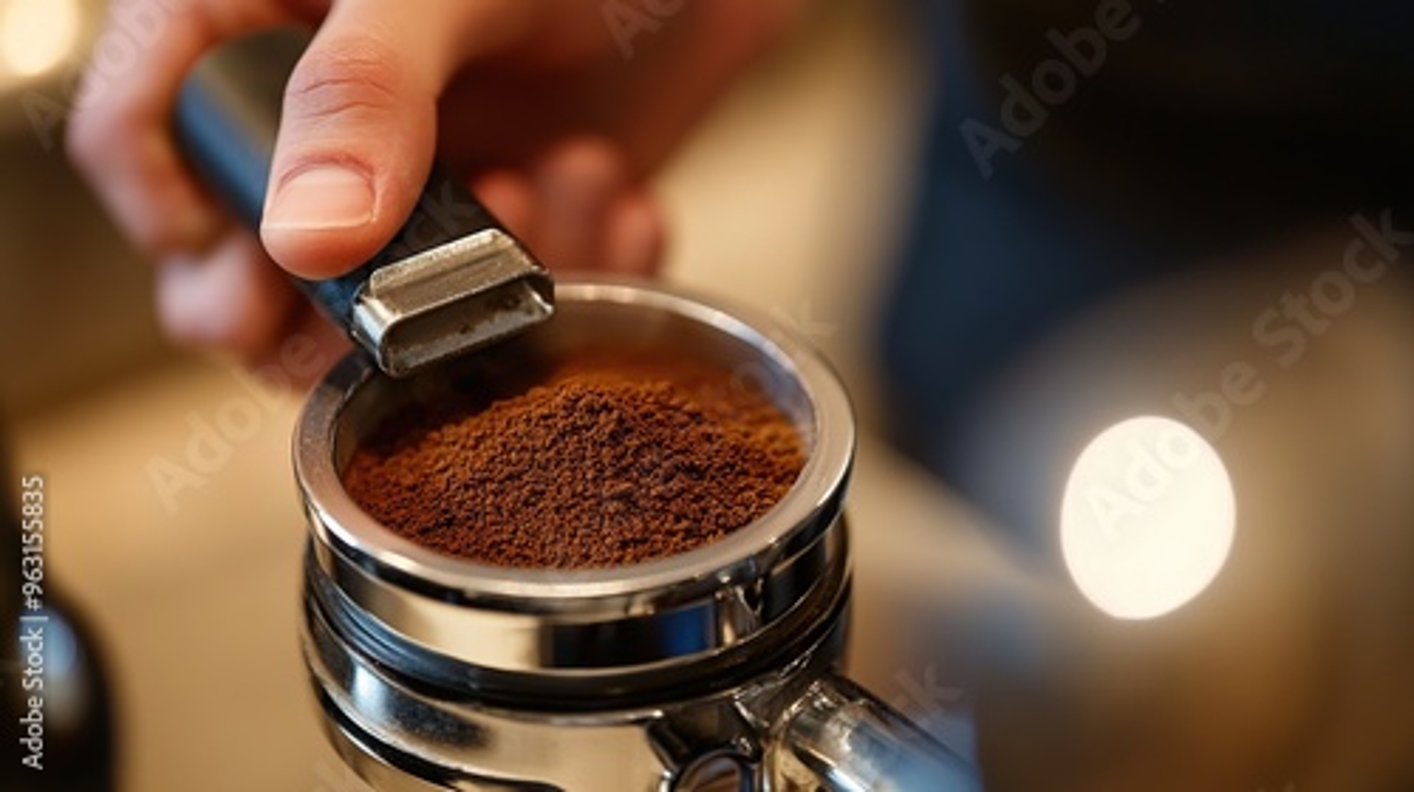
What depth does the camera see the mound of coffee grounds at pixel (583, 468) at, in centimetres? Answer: 32.0 centimetres
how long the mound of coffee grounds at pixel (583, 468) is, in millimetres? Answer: 53 millimetres
